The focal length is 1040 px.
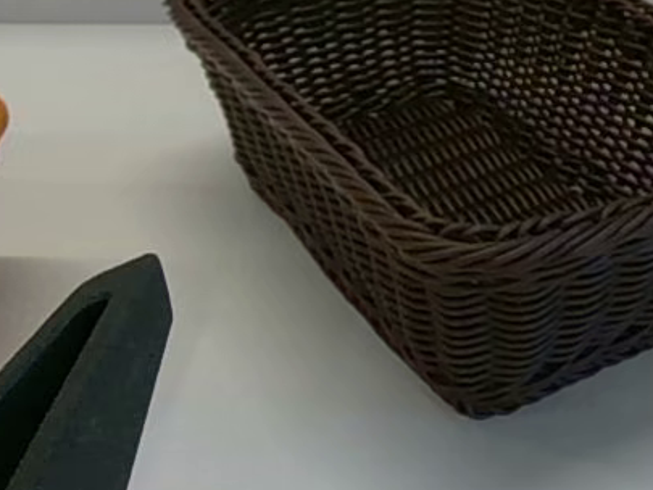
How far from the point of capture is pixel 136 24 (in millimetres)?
728

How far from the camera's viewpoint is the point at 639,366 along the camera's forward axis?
38.8 cm

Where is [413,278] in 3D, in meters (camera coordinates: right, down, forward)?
(0.030, 0.011, 0.347)

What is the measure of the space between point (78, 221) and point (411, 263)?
0.767 feet

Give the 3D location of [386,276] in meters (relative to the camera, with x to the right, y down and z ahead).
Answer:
(0.023, 0.012, 0.371)

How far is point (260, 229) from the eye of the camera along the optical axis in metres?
0.498

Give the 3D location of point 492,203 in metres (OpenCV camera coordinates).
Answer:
(0.080, -0.019, 0.493)

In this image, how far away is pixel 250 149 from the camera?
49.3cm

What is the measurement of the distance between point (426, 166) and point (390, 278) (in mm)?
168

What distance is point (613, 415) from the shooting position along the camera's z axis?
1.207ft

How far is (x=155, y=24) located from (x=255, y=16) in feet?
0.675

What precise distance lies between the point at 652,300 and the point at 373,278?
0.340 feet

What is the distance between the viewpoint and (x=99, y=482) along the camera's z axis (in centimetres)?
10.3

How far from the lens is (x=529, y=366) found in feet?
1.179

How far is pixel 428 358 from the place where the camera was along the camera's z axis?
37.3 cm

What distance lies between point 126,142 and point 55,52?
142 mm

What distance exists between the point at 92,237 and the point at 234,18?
4.99 inches

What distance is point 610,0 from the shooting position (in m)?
0.481
